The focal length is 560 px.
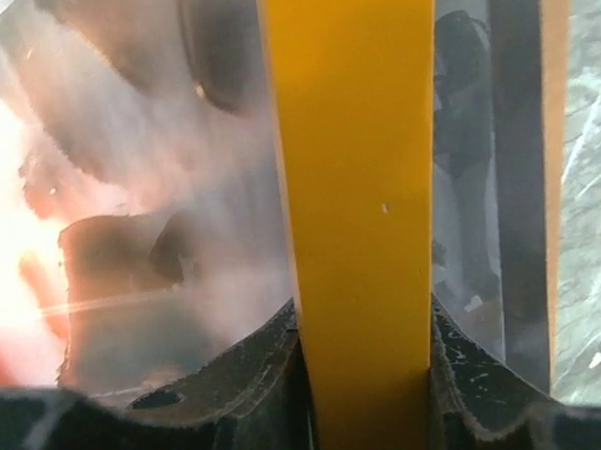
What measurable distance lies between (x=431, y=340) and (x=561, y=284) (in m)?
0.17

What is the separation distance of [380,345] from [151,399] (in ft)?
0.12

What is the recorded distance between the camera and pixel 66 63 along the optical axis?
0.15 m

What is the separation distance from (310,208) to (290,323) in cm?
3.8

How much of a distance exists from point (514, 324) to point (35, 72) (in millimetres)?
198

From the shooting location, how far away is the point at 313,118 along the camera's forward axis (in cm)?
7.9

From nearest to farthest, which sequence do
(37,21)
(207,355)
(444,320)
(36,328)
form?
(444,320)
(37,21)
(36,328)
(207,355)

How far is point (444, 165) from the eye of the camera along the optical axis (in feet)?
0.64

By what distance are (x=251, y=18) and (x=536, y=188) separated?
0.13m

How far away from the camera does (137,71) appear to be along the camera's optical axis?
0.15 m

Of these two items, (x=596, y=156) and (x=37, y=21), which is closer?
(x=37, y=21)

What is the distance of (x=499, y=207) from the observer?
0.21 meters

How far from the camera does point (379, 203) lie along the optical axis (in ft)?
0.27

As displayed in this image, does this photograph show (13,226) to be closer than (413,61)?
No

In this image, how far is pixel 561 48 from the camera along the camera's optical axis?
19.2 centimetres

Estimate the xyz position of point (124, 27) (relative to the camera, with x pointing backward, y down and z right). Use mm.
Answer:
(-151, -50, -44)

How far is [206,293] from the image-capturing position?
18.3 centimetres

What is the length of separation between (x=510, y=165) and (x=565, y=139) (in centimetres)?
3.3

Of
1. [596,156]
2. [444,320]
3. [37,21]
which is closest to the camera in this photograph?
[444,320]

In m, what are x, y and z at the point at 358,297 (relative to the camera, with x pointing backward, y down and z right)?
(-0.091, 0.012, 0.010)

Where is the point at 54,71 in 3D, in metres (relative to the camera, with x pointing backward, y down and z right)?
(-0.149, -0.038, -0.060)

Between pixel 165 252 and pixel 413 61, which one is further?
pixel 165 252

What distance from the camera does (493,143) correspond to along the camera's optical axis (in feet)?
0.65
